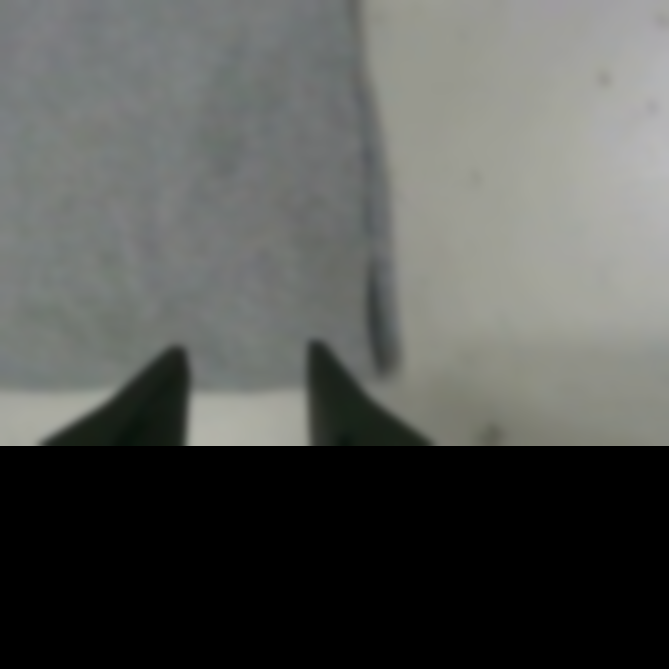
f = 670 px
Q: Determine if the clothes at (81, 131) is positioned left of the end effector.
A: yes
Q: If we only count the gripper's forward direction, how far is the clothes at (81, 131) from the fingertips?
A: 6.5 inches
